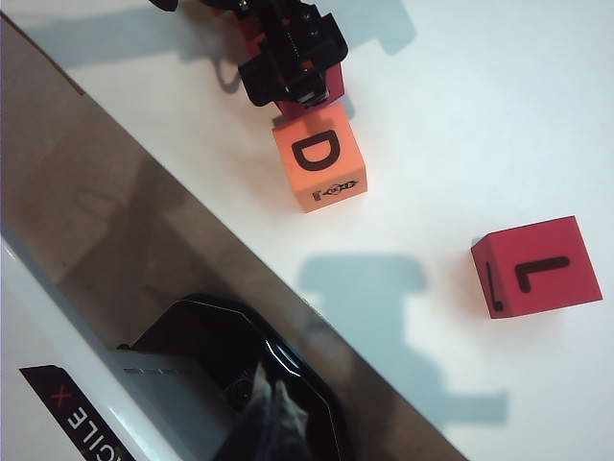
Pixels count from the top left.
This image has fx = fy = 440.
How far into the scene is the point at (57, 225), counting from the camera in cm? 124.7
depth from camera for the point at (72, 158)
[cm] 128.7
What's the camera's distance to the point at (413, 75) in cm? 34.7
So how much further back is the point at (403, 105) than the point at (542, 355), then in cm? 5.3
